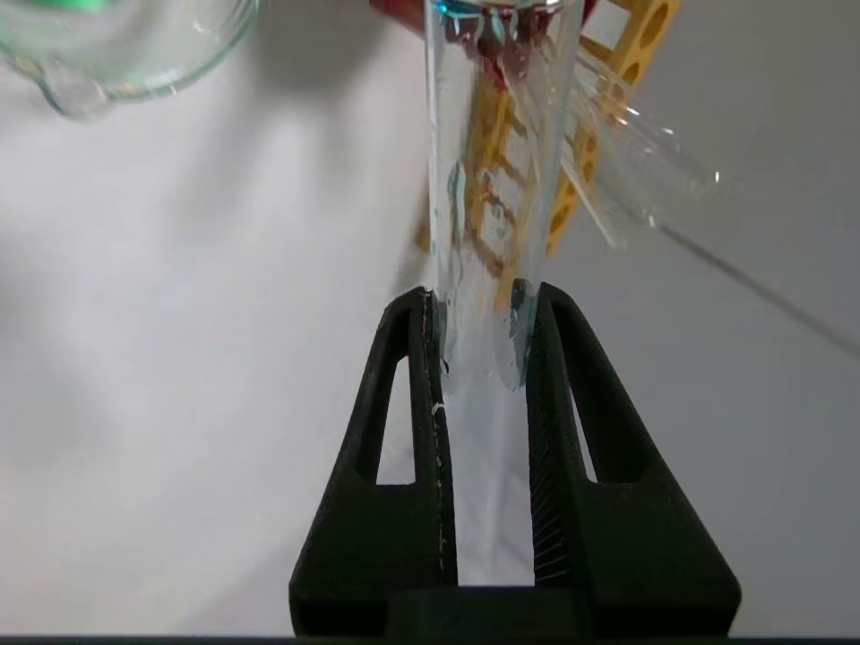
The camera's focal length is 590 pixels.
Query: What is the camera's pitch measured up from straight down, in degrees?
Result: 70
